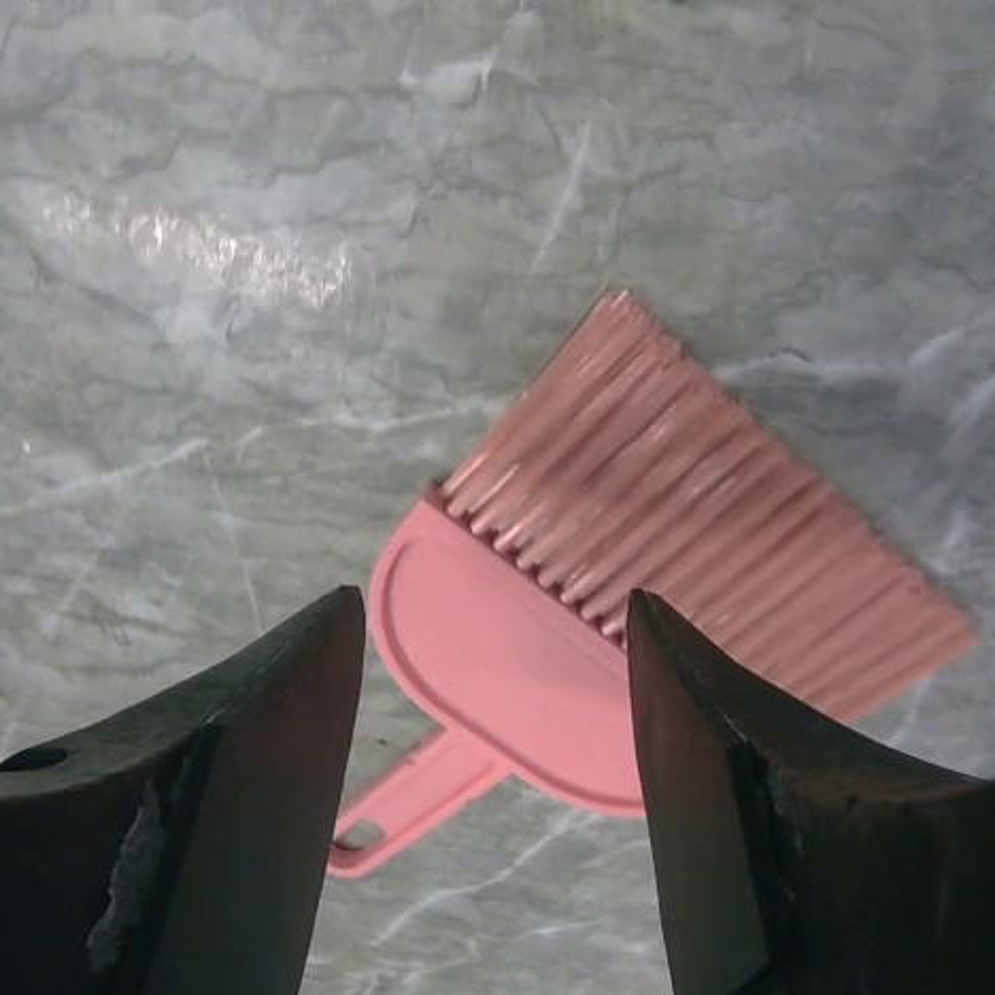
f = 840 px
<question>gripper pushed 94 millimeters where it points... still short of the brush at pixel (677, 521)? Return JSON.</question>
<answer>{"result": false}</answer>
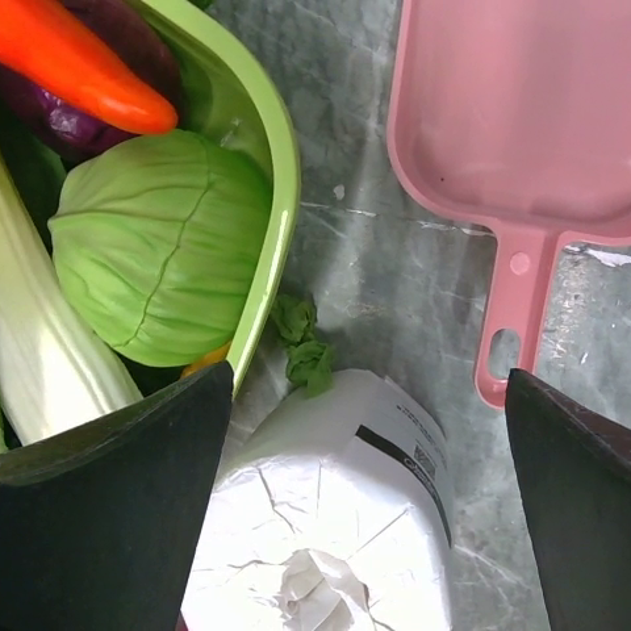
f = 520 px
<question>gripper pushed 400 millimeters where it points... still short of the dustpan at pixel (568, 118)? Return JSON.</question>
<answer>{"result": false}</answer>
